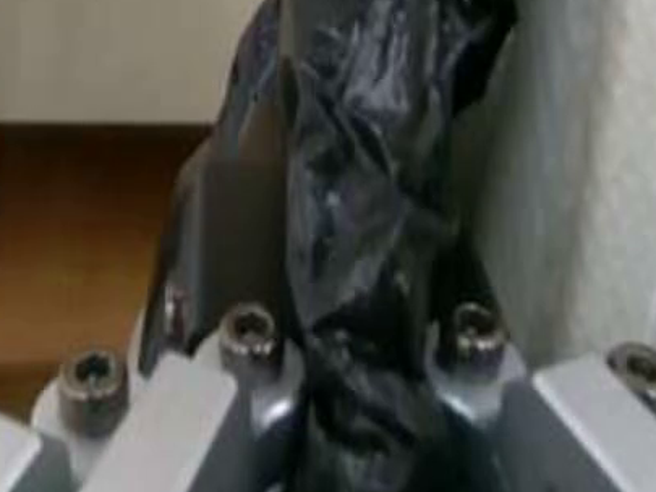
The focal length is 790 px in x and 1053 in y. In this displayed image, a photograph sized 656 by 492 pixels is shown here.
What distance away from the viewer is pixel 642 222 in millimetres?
116

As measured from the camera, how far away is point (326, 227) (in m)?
0.102

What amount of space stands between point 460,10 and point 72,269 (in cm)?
63.2

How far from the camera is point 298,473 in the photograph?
0.323 feet

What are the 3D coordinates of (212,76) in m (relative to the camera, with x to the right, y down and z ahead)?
(-0.073, -0.081, 0.494)

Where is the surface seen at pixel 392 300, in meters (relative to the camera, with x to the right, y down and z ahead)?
(0.008, 0.005, 0.100)

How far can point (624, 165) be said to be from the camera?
11.5cm

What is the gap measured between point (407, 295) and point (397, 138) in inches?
0.60

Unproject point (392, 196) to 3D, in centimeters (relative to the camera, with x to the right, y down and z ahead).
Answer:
(0.8, -0.5, 10.3)

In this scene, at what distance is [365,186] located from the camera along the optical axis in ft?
0.337

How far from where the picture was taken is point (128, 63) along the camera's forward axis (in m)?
0.474

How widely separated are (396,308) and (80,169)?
69.1cm

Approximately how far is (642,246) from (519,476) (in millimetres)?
37

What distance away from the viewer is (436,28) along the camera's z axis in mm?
107

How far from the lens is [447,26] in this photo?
10.8 cm

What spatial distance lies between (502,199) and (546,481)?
0.048 m

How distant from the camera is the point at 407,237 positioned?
102mm
